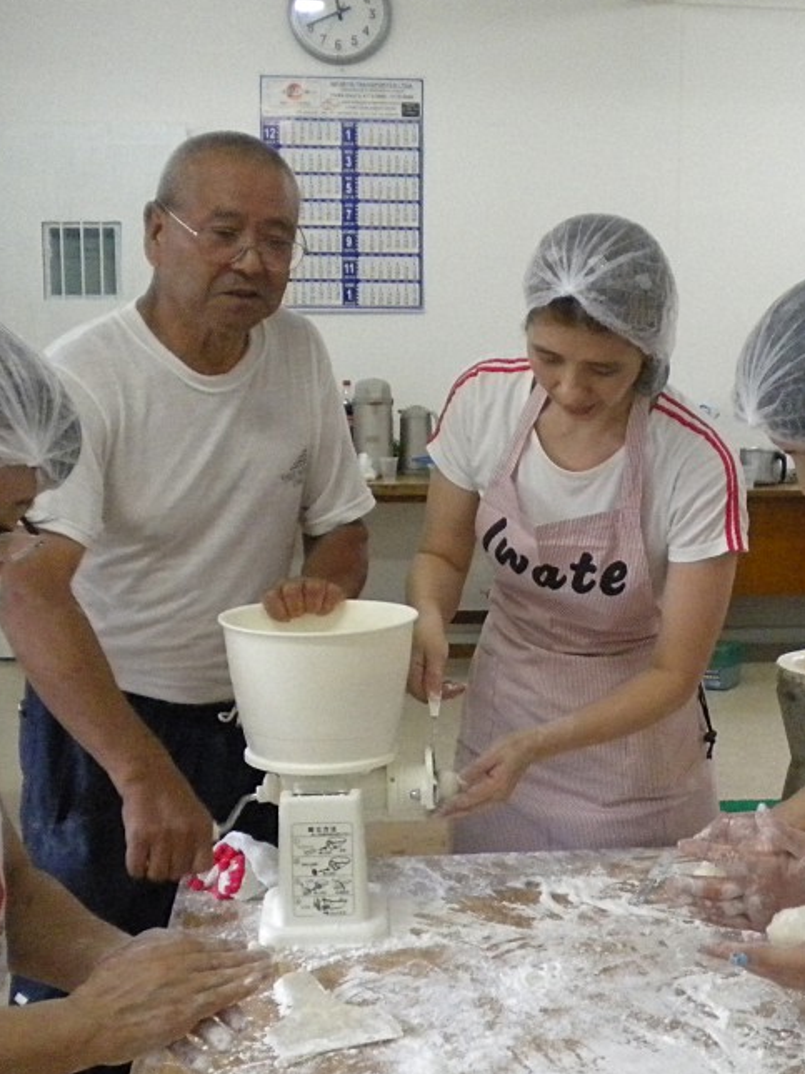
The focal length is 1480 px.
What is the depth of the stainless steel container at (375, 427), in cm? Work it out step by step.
Edges: (376, 377), (378, 476)
Actual span ≈ 43.4 cm
Span in pixels = √((378 - 376)² + (476 - 377)²) = 99 px
Distance = focal length × actual span / span in pixels = 1480 × 43.4 / 99 = 648.8 cm
